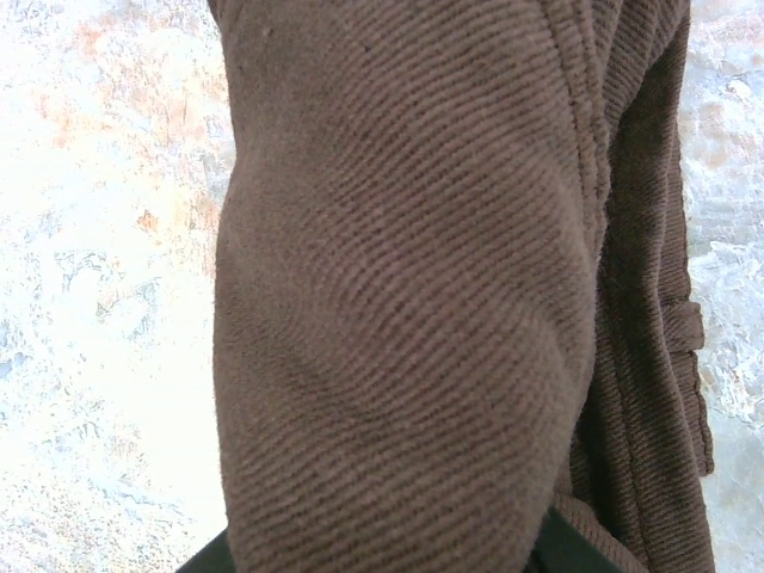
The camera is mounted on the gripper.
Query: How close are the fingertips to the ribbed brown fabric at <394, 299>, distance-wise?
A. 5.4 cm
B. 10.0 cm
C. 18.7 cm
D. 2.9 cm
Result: A
